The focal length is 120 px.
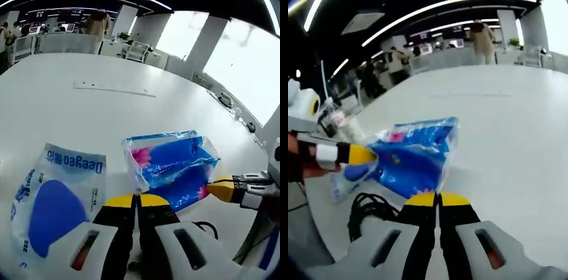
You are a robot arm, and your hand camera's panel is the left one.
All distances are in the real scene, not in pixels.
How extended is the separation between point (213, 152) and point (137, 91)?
344 mm

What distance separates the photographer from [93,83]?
1.178ft

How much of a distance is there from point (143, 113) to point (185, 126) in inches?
5.60

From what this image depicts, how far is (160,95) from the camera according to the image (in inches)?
18.39

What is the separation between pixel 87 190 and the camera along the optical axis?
139 millimetres

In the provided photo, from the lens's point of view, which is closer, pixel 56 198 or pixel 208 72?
pixel 56 198

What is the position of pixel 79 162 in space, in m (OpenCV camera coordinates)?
(-0.081, 0.030, 0.150)

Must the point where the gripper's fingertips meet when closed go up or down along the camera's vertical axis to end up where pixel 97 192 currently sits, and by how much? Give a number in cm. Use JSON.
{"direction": "down", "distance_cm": 1.9}

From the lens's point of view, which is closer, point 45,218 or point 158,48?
point 45,218

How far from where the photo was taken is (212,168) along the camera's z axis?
15.6 cm

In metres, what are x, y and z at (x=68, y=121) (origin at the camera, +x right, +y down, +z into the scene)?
(-0.145, -0.038, 0.218)

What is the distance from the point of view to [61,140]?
0.600ft

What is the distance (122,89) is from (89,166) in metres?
0.314

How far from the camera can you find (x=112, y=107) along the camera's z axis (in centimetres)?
29.6

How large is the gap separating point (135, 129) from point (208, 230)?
0.865 feet

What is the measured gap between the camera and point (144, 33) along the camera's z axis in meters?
3.714

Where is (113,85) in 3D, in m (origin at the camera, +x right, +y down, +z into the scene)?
(-0.088, -0.185, 0.388)

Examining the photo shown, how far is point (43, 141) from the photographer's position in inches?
6.56

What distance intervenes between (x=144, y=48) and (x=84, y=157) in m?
3.444

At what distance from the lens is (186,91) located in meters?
0.699

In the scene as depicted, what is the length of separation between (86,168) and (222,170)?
345 millimetres

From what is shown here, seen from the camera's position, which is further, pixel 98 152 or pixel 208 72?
pixel 208 72

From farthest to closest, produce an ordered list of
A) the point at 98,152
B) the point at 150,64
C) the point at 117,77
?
the point at 150,64
the point at 117,77
the point at 98,152

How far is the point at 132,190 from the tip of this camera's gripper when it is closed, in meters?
0.057

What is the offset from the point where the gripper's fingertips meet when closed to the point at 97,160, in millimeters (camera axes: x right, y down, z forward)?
(-51, -22, 33)

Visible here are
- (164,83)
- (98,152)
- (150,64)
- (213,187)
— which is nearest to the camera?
(213,187)

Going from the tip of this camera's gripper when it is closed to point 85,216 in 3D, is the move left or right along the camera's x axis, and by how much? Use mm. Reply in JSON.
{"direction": "left", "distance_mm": 59}
